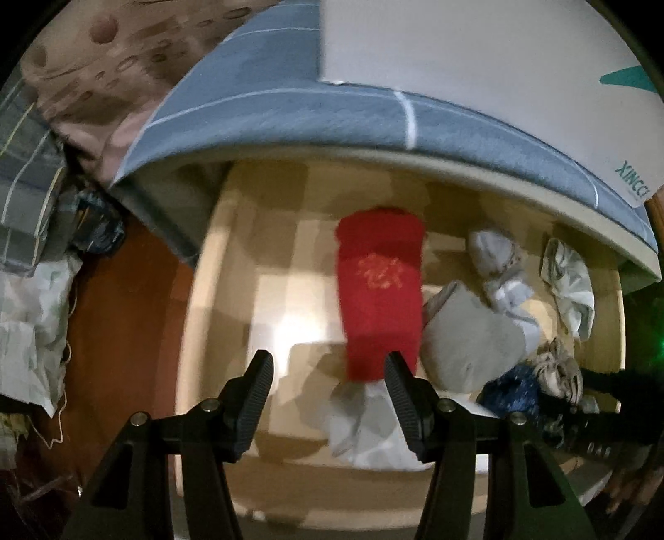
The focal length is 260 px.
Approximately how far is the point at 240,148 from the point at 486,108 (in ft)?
0.375

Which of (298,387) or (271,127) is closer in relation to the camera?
(271,127)

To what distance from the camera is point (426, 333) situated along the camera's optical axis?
0.174 meters

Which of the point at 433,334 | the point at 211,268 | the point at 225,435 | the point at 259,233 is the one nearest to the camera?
the point at 225,435

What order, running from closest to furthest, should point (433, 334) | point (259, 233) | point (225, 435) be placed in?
point (225, 435) < point (433, 334) < point (259, 233)

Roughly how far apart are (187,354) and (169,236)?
88 millimetres

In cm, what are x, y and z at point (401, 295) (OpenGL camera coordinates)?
(4.9, -0.7, -16.4)

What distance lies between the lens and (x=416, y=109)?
80 mm

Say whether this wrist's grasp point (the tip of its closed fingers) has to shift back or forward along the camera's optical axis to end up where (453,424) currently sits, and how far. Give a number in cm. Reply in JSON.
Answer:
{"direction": "back", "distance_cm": 7.0}

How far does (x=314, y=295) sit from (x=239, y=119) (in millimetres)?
148

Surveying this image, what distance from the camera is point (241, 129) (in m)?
0.077

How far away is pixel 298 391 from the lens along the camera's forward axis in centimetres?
18.5

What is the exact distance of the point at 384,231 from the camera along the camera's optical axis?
17.2cm

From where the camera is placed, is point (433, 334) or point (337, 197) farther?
point (337, 197)

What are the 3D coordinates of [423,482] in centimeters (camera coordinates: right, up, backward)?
(6.9, -14.1, -13.4)

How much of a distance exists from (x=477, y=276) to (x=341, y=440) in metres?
0.184

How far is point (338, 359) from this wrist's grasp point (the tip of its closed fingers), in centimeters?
6.7

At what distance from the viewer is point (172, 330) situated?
0.502 m

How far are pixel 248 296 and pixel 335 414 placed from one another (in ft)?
0.354

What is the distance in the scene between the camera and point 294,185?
23.4 centimetres

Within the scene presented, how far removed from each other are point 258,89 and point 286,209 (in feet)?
0.462

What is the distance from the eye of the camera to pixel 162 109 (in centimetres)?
9.1

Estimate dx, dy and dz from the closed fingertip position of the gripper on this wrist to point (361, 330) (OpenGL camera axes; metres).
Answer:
(0.022, 0.006, -0.030)

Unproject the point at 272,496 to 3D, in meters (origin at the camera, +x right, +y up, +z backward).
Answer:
(-0.033, -0.125, -0.110)

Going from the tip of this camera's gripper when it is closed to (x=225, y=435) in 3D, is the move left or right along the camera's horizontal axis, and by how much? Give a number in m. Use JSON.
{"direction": "left", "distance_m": 0.031}

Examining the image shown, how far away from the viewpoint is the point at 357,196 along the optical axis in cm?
23.3

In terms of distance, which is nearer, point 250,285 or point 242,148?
point 242,148
